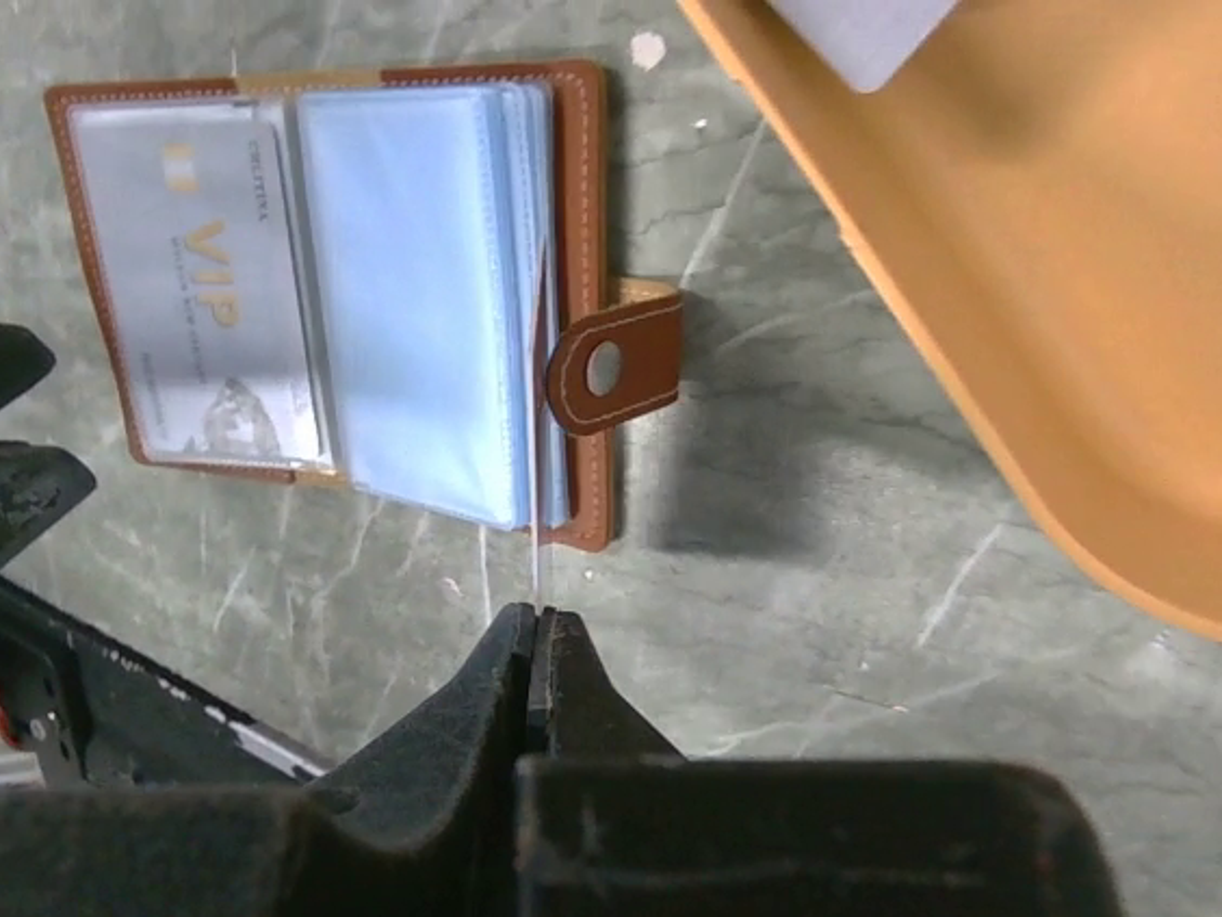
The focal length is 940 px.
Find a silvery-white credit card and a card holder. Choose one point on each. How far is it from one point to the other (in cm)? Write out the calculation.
Silvery-white credit card: pixel (176, 157), depth ≈ 23.0 cm
Card holder: pixel (412, 391), depth ≈ 22.1 cm
Gap across the image ≈ 8.4 cm
Depth gap = 23.0 - 22.1 = 0.9 cm
Straight-line distance = √(gap across the image² + depth gap²) = √(8.4² + 0.9²) = 8.4 cm
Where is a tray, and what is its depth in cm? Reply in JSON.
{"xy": [1153, 185], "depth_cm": 13.8}
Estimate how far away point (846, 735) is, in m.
0.206
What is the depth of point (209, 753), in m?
0.365
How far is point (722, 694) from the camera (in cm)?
22.0
